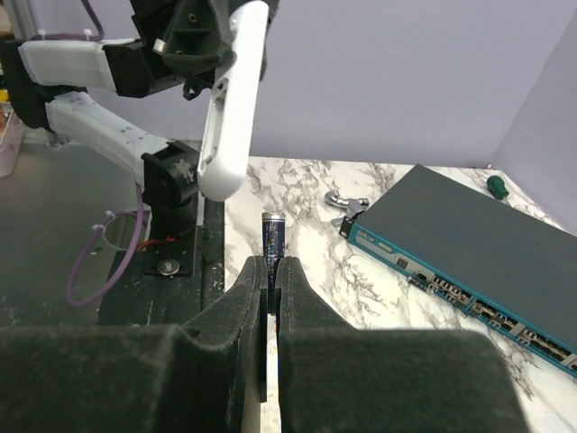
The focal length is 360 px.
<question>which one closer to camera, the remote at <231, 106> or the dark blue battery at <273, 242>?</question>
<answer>The dark blue battery.</answer>
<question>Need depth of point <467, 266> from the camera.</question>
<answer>54.6 centimetres.</answer>
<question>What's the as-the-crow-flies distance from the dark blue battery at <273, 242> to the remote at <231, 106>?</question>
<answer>11.2 centimetres.</answer>
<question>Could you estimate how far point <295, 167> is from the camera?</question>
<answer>77.5 centimetres.</answer>
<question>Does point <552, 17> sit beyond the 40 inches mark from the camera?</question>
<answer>No.</answer>
